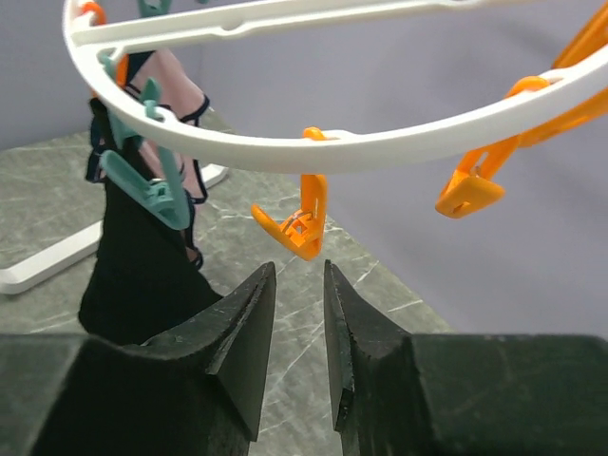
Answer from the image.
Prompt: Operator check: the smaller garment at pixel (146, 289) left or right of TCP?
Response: left

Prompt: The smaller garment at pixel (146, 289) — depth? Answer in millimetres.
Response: 317

